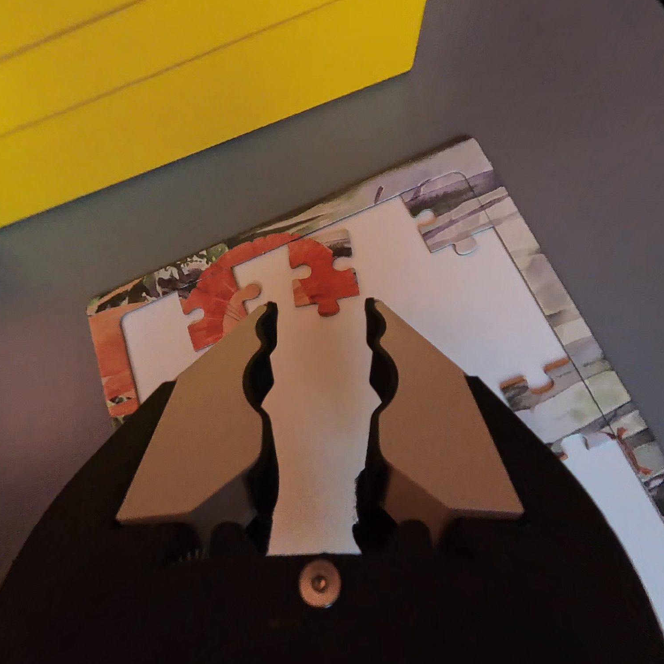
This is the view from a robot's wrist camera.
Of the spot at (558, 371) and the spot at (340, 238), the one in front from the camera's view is the spot at (558, 371).
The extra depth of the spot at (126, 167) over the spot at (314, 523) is 41 millimeters.
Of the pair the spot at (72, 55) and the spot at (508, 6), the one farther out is the spot at (508, 6).
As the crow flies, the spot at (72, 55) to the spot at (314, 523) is 203 millimeters.
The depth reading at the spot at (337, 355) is 164 millimeters.
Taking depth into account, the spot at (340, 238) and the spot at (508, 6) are 156 millimeters apart.
